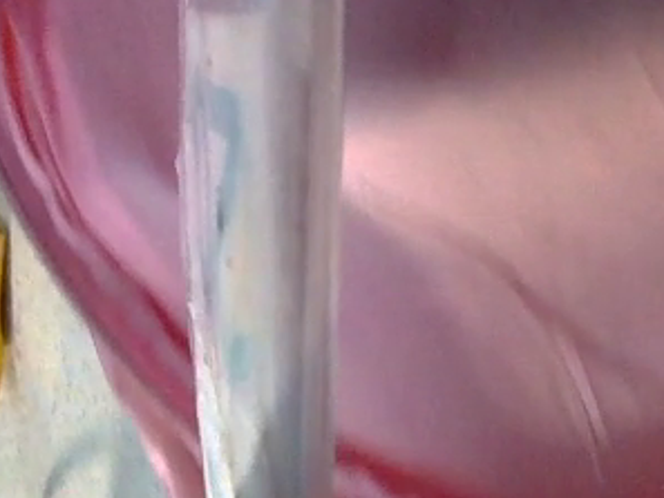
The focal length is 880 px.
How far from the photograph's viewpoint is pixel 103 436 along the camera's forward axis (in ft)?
1.50

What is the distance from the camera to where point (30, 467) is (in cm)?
57.0

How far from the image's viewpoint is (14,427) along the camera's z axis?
579 millimetres

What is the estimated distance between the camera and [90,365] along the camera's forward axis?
44.9 centimetres

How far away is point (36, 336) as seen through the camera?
508 mm

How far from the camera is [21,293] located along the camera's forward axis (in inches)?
20.19

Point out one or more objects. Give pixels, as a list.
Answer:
- packet (267, 186)
